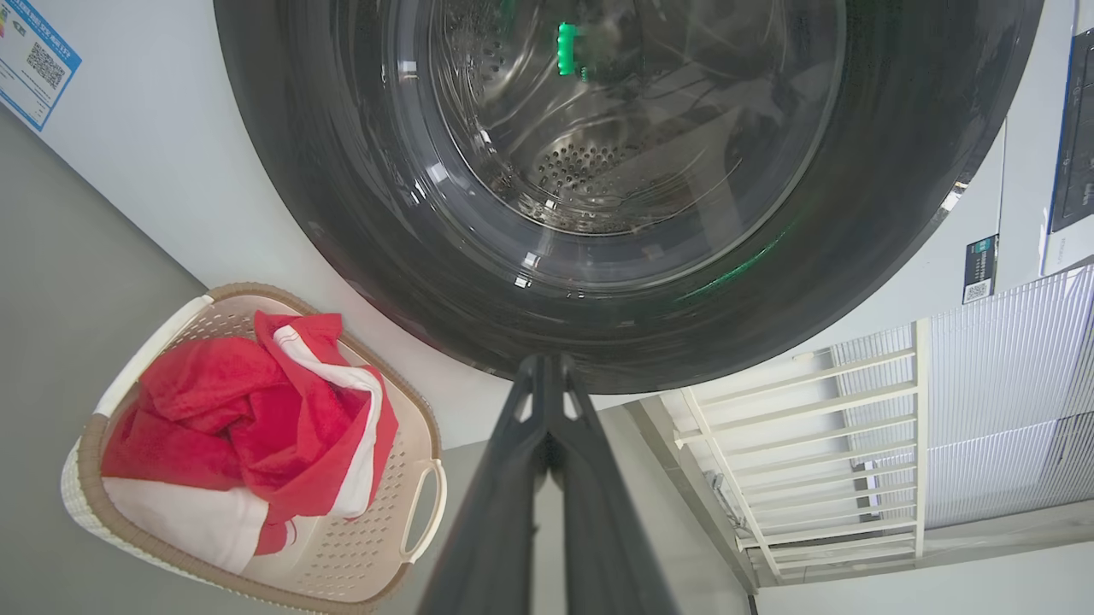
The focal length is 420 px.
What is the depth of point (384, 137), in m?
0.29
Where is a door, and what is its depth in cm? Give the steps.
Location: (360, 222)
Edges: (281, 197), (945, 197)
Size in pixels = 945 - 281 = 664 px
Physical size ≈ 44.6 cm
Distance from the camera = focal length × physical size / size in pixels = 420 × 44.6 / 664 = 28.2 cm
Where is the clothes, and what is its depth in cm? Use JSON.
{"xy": [232, 418], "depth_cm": 33.0}
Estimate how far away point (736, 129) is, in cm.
29.4
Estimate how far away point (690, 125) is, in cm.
31.0
